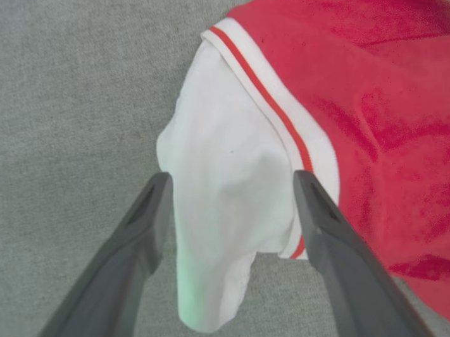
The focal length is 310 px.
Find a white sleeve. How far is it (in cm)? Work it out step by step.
Location: (221, 148)
Opposite edges: (208, 43), (243, 298)
Span in pixels = sqrt((243 - 208)**2 + (298 - 43)**2) = 257 px
Actual span ~ 12.2 cm
Depth = focal length * actual span / span in pixels = 310 * 12.2 / 257 = 14.7 cm
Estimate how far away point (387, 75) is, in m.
0.14
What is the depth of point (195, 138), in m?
0.14
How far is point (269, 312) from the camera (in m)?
0.17
